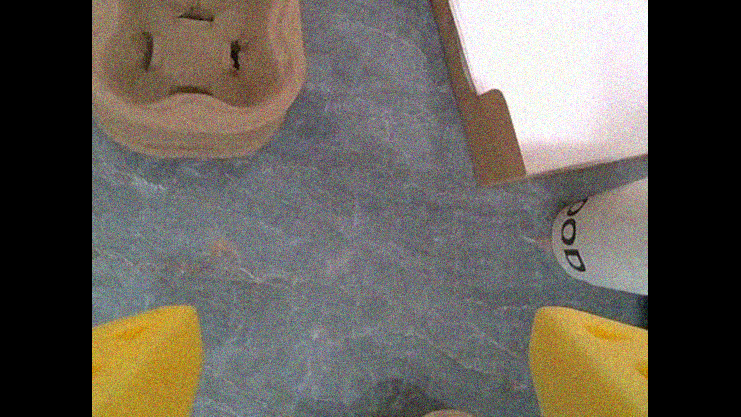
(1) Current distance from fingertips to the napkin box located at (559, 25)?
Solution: roughly 14.3 inches
